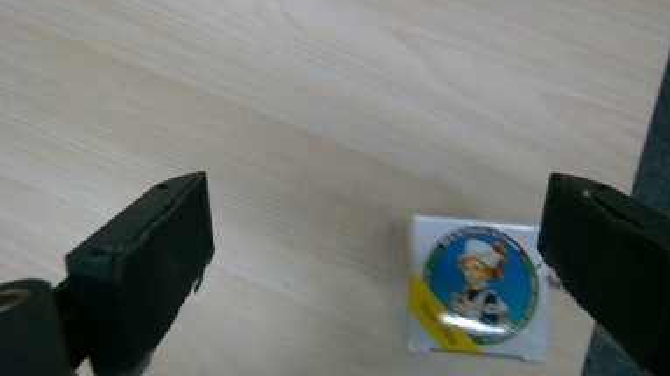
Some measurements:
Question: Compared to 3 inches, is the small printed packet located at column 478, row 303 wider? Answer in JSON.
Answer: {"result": false}

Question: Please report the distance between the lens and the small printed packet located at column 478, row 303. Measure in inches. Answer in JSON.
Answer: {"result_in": 4.8}

